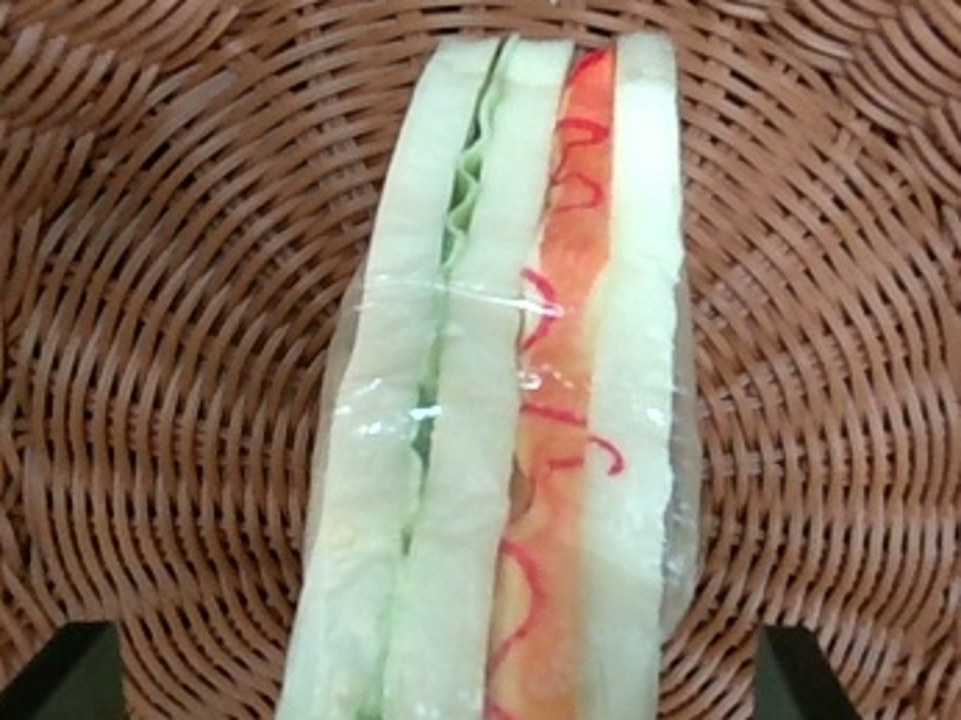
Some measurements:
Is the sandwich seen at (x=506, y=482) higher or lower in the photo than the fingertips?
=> Higher.
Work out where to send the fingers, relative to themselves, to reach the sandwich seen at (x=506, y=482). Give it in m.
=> Right: 0.009 m, up: 0.029 m, back: 0.009 m.
